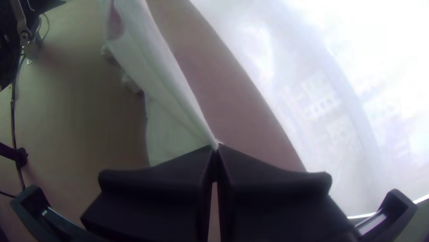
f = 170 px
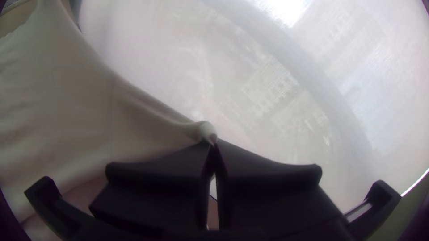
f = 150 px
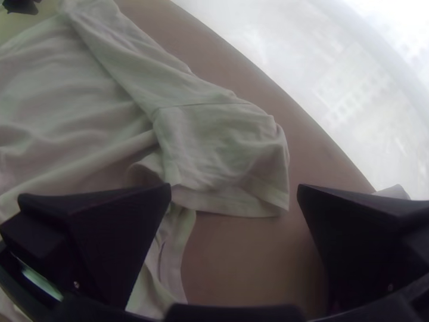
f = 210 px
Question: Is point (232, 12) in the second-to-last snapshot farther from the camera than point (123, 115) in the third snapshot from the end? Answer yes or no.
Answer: No.

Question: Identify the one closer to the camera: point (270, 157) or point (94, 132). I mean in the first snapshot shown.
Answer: Point (94, 132).

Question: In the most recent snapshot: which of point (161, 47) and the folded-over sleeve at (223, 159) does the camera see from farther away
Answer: Point (161, 47).

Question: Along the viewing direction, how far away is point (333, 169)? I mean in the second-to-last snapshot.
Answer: Approximately 0.275 m.

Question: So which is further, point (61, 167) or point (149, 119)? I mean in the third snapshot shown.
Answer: Point (149, 119).

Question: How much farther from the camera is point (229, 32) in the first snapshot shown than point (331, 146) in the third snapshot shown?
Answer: 0.297 m.

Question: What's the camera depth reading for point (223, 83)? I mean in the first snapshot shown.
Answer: Approximately 0.483 m.

